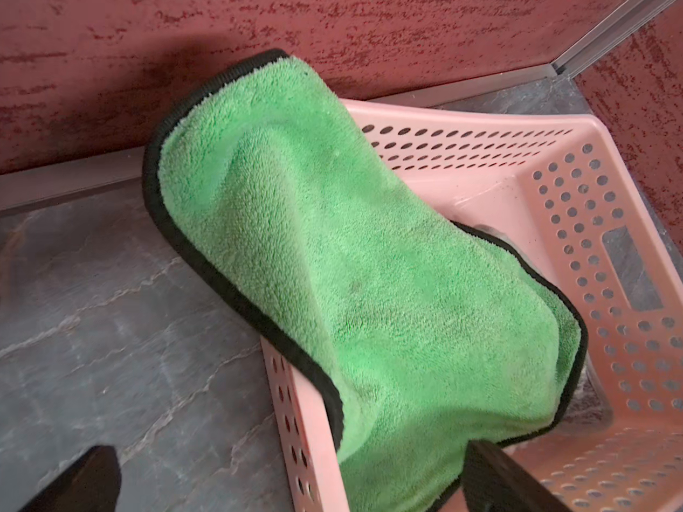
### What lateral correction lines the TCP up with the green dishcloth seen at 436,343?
right by 92 mm

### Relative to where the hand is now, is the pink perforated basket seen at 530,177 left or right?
right

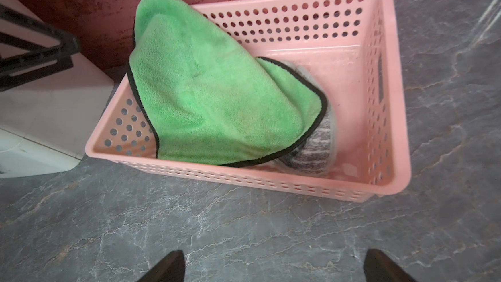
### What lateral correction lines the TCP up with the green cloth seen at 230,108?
left by 58 mm

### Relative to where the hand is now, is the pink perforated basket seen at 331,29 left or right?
right

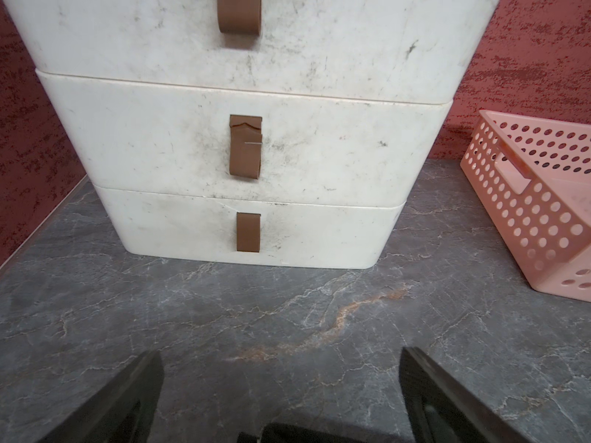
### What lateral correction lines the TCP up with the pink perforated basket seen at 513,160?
right by 266 mm

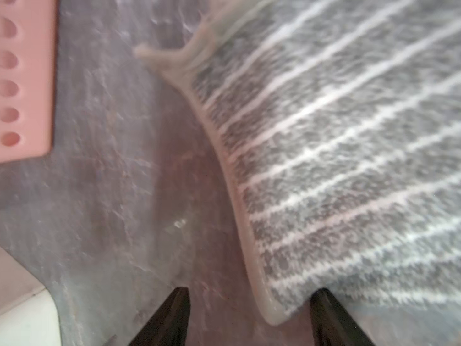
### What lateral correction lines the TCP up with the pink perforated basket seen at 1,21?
left by 124 mm

